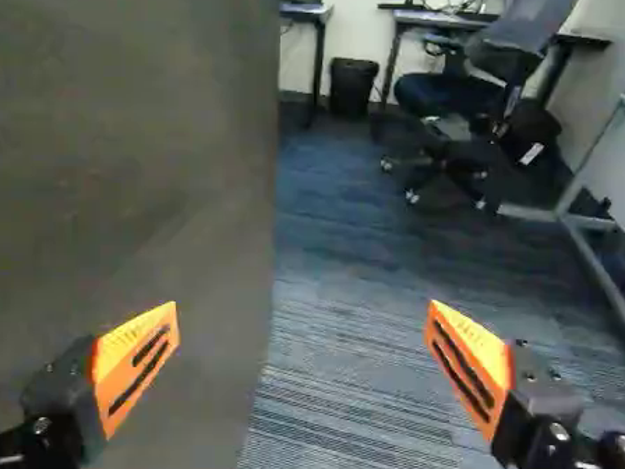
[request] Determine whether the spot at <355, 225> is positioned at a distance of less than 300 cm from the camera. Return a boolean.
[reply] True
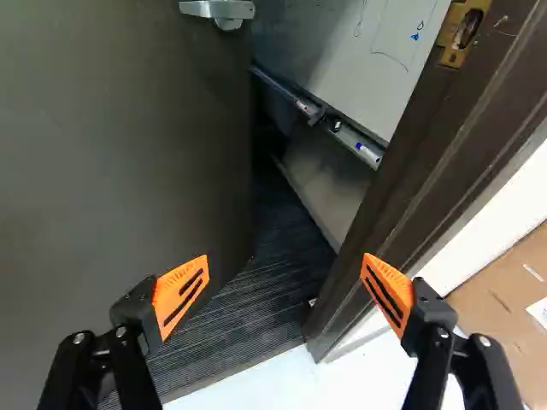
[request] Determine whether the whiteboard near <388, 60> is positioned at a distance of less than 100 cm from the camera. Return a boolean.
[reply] True
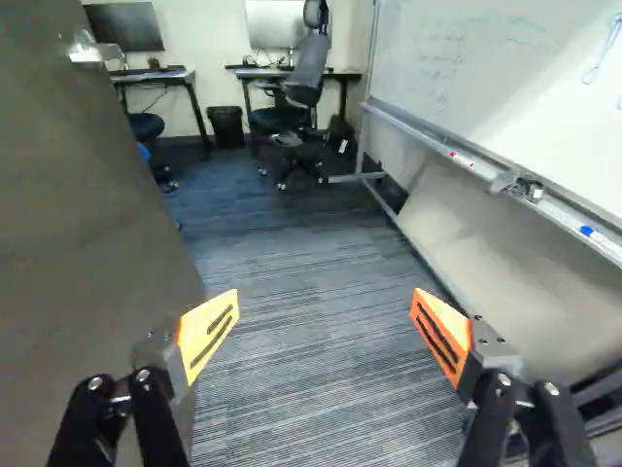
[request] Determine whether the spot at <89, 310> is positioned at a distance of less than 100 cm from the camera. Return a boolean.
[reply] True
